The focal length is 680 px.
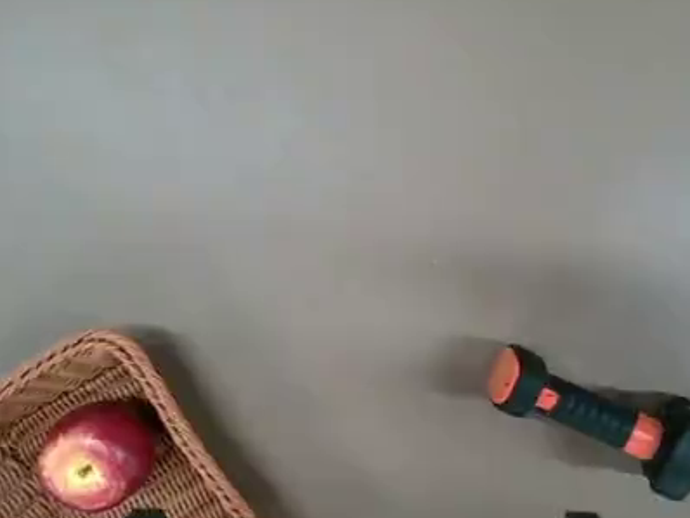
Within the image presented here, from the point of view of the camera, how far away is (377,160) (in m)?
0.535

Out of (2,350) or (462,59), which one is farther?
(2,350)

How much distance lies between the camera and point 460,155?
0.532 meters

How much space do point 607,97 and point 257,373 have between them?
0.357m

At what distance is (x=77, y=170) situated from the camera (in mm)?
546

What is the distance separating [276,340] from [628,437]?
283 mm

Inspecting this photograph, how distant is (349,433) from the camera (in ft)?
1.820

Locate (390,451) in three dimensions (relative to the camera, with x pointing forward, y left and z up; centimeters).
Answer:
(55.5, -3.9, -16.2)

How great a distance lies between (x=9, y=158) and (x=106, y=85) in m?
0.095

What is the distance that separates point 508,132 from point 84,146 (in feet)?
1.083

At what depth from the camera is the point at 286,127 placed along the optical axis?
0.536m

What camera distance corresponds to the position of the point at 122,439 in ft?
1.619

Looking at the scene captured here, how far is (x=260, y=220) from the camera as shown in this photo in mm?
543

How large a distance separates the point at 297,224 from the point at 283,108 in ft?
0.295

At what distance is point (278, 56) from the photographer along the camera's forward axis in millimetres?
532

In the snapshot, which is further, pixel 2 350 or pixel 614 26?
pixel 2 350

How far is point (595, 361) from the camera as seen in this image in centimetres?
54.0

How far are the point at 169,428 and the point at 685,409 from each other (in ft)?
1.291

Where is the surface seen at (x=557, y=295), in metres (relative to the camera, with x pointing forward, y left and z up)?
(0.537, -0.174, -0.030)

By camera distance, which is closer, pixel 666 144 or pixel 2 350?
pixel 666 144

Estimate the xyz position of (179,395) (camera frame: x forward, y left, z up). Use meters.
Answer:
(0.557, 0.135, -0.113)
